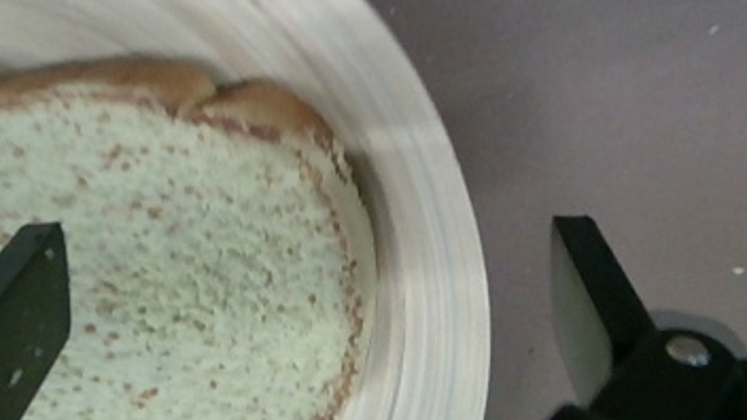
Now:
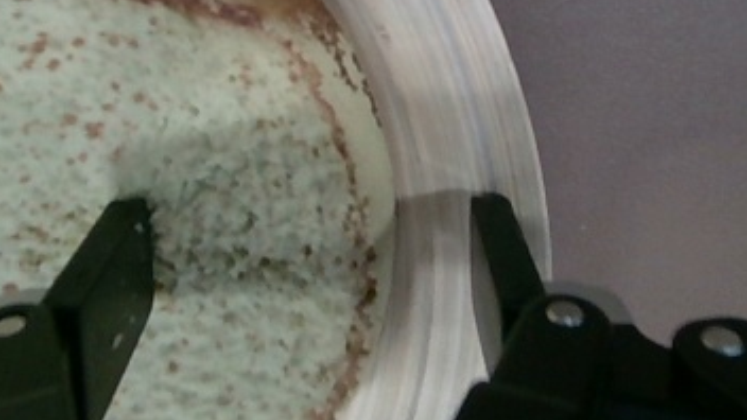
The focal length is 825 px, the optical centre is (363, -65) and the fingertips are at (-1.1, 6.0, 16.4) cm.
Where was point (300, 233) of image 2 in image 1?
[307, 287]
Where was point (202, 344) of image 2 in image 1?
[235, 368]
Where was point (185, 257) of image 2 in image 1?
[221, 305]
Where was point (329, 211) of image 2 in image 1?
[328, 270]
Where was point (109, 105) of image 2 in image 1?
[166, 195]
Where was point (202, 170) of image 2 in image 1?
[234, 242]
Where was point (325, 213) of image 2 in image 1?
[325, 272]
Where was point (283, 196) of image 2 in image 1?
[294, 260]
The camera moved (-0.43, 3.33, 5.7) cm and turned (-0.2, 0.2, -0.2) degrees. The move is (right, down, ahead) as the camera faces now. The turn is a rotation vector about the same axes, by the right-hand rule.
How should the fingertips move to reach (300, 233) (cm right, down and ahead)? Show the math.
In image 1: (307, 287)
Lens distortion: small
With the camera's turn undone = (307, 287) rotated by (0.2, -0.2, 0.2) degrees = (303, 283)
Parallax in y = 283 - 233 = 50 px
Pixels from centre = 283 - (-65) = 348 px
Depth = (focal length * move down - pixels from centre * move ahead) / parallax = (825 * 3.33 - 348 * 5.7) / 50 = (2747.25 - 1983.6) / 50 = 763.65 / 50 = 15.3 cm
Right of the camera = (x - centre x) * depth / focal length = (300 - 363) * 15.3 / 825 = -1.2 cm
Down from the camera = (y - centre y) * depth / focal length = (233 - (-65)) * 15.3 / 825 = 5.5 cm
From the fingertips = (right, down, depth) - fingertips = (-1.2, 5.5, 15.3) - (-1.1, 6.0, 16.4) = (-0.1, -0.5, -1.1) cm
Would closing now pinch that exact spot? yes
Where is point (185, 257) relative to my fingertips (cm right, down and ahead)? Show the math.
In image 1: (221, 305)
Lens distortion: small
With the camera's turn undone = (221, 305) rotated by (0.2, -0.2, 0.2) degrees = (217, 301)
Parallax in y = 301 - 257 = 44 px
Pixels from centre = 301 - (-65) = 366 px
Depth = (focal length * move down - pixels from centre * move ahead) / parallax = (825 * 3.33 - 366 * 5.7) / 44 = (2747.25 - 2086.2) / 44 = 661.05 / 44 = 15.0 cm
Right of the camera = (x - centre x) * depth / focal length = (185 - 363) * 15.0 / 825 = -3.2 cm
Down from the camera = (y - centre y) * depth / focal length = (257 - (-65)) * 15.0 / 825 = 5.9 cm
From the fingertips = (right, down, depth) - fingertips = (-3.2, 5.9, 15.0) - (-1.1, 6.0, 16.4) = (-2.1, -0.1, -1.4) cm
Would closing now pinch that exact spot? maybe
